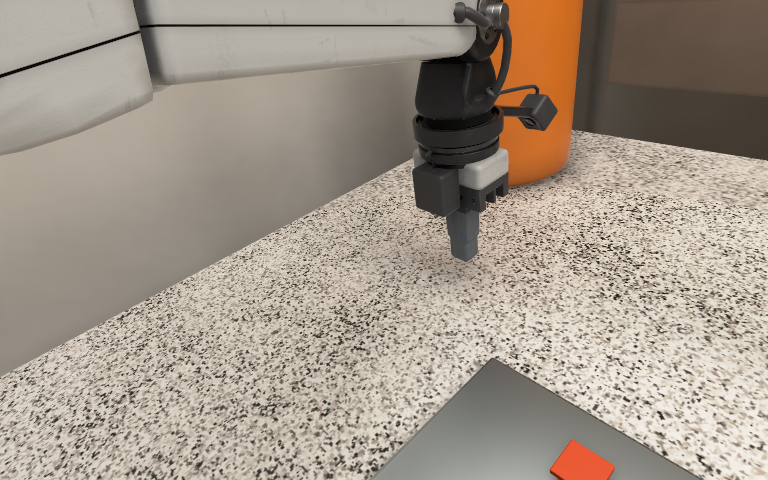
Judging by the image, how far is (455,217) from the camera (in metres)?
0.390

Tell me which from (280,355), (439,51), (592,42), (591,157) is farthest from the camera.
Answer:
(592,42)

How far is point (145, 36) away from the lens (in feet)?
0.437

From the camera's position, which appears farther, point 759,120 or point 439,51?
point 759,120

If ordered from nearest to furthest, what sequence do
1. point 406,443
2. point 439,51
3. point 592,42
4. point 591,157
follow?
1. point 439,51
2. point 406,443
3. point 591,157
4. point 592,42

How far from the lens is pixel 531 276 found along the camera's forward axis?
1.377ft

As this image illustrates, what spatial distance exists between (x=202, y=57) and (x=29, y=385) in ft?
1.322

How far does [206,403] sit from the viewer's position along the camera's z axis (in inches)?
13.72

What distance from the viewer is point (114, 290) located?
62.9 centimetres

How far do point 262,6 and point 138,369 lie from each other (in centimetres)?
35.1

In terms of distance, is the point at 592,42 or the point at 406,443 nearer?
the point at 406,443

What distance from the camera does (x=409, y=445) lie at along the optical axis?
287mm

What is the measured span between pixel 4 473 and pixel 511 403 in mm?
363

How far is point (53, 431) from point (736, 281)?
56.5cm

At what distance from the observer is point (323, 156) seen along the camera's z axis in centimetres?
80.1

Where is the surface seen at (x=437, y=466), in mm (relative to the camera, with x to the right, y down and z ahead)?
(33, 138, 273)

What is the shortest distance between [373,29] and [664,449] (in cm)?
28.9

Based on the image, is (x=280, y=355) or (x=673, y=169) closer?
(x=280, y=355)

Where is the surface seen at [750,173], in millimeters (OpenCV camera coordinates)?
(422, -77, 516)

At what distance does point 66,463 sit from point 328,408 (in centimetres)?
19.1

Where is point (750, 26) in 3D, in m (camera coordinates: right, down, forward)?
(0.588, -0.343, 0.719)

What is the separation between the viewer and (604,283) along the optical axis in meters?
0.398

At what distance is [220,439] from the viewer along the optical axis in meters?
0.320
